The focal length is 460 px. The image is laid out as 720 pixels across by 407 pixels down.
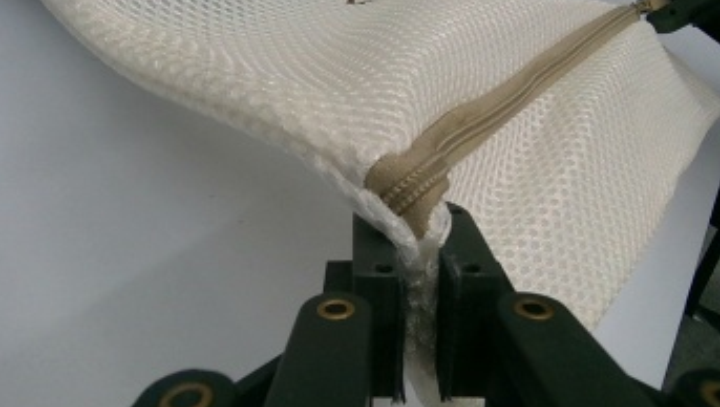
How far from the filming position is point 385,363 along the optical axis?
0.256 ft

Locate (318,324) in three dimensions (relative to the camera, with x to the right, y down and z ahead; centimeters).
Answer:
(-0.6, 1.8, 6.6)

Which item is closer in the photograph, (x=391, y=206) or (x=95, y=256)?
(x=391, y=206)

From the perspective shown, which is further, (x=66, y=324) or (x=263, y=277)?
(x=263, y=277)

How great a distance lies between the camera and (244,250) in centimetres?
14.3

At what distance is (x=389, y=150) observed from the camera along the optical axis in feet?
0.322

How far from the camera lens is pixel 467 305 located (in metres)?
0.073

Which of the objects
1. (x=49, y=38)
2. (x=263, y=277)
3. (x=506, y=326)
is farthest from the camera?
(x=49, y=38)

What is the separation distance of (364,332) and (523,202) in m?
0.092

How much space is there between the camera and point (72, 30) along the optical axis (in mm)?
128

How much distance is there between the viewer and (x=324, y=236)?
15.6cm

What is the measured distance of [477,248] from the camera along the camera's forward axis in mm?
82

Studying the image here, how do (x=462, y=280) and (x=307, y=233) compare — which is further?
(x=307, y=233)

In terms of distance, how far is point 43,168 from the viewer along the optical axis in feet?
0.445

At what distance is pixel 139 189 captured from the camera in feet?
0.467

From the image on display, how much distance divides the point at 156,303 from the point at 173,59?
0.214ft

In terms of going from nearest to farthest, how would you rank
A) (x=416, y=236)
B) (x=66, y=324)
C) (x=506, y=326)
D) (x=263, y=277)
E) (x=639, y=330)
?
1. (x=506, y=326)
2. (x=416, y=236)
3. (x=66, y=324)
4. (x=263, y=277)
5. (x=639, y=330)

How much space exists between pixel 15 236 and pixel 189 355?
5.8 centimetres

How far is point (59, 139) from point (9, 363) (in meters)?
0.070

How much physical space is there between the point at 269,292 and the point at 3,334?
0.216ft

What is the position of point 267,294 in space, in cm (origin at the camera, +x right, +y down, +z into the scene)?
(-2.8, 2.8, 13.7)

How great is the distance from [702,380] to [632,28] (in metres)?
0.230

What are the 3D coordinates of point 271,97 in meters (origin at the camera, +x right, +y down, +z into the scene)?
(-0.018, -0.022, 0.095)
